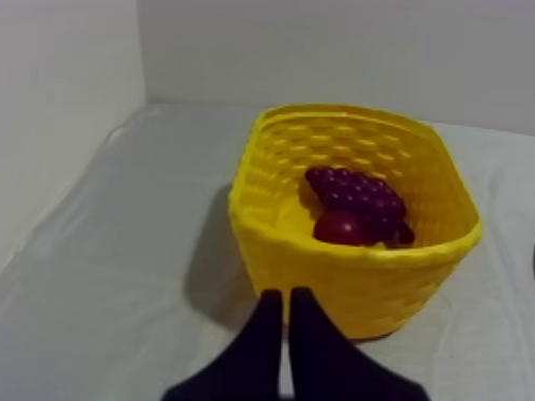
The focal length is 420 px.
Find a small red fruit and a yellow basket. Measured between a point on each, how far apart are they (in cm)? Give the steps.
Small red fruit: pixel (337, 227), depth ~ 37.3 cm
Yellow basket: pixel (375, 283), depth ~ 25.6 cm
Difference across the image ~ 3.0 cm
Depth difference = 37.3 - 25.6 = 11.7 cm
Straight-line distance = sqrt(difference across the image**2 + depth difference**2) = sqrt(3.0**2 + 11.7**2) = 12.1 cm
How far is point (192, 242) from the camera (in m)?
0.411
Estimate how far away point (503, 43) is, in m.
0.538
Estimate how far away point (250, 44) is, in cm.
62.0
